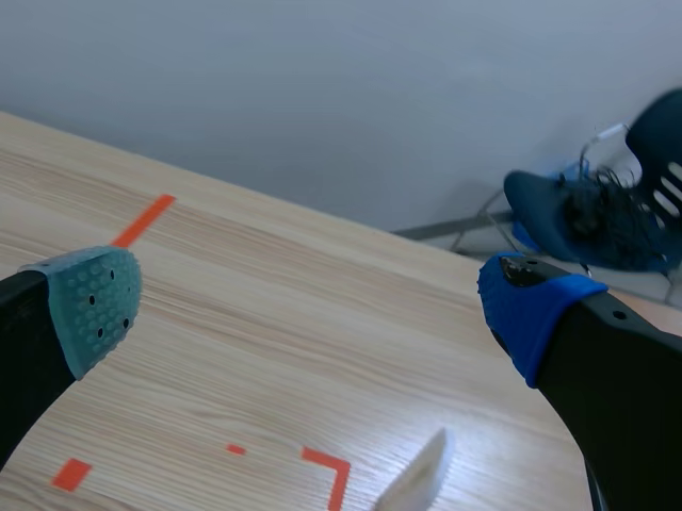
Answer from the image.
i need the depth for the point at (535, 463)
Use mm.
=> ~390 millimeters
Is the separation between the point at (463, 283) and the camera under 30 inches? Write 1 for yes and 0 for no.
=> 1
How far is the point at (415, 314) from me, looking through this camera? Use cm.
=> ~49 centimeters
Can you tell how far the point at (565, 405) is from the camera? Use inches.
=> ~3 inches
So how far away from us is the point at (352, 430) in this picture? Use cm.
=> ~38 centimeters
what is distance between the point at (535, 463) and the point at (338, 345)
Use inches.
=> ~9 inches
